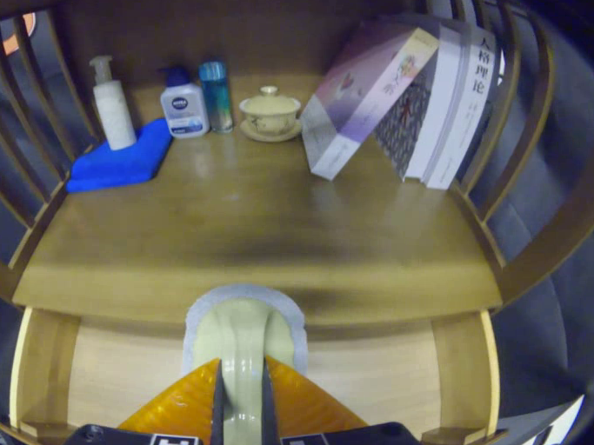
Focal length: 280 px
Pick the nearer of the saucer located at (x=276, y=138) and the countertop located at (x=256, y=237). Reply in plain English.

Measured from the camera, the closer of the saucer located at (x=276, y=138) and the countertop located at (x=256, y=237) is the countertop.

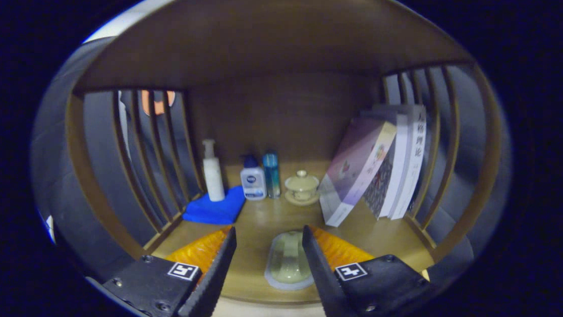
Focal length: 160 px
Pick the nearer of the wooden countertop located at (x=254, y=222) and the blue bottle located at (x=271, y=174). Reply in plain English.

Measured from the camera, the closer of the wooden countertop located at (x=254, y=222) and the blue bottle located at (x=271, y=174) is the wooden countertop.

